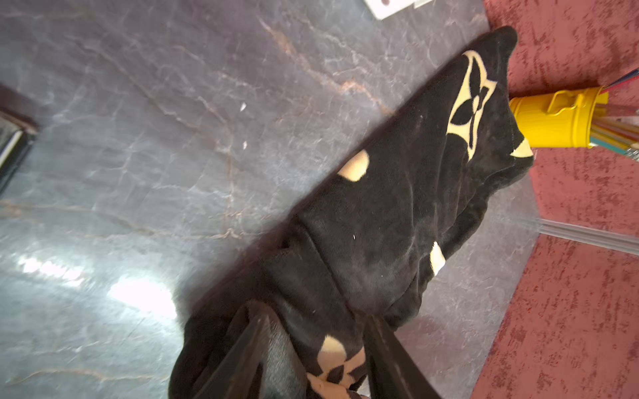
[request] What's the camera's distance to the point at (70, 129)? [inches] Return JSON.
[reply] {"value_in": 5.4}
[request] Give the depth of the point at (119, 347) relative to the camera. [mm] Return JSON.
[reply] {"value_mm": 169}
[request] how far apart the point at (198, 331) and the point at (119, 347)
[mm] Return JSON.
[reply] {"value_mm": 59}
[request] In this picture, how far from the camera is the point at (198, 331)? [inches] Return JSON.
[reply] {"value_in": 6.8}
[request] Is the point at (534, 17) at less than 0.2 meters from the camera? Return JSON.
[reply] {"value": false}
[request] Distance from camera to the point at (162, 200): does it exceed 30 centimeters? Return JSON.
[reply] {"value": false}
